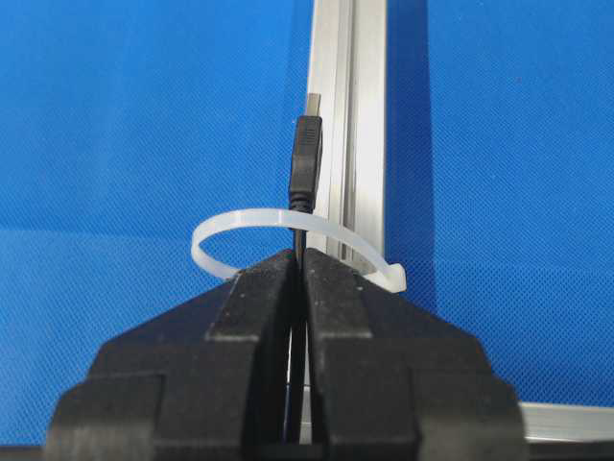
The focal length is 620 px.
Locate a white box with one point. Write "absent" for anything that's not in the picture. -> absent
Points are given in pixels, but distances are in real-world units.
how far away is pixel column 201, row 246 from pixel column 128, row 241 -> 2.7 cm
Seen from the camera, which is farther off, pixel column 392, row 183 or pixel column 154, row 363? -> Pixel column 392, row 183
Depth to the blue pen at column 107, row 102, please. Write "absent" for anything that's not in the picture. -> absent
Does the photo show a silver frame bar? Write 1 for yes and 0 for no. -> 1
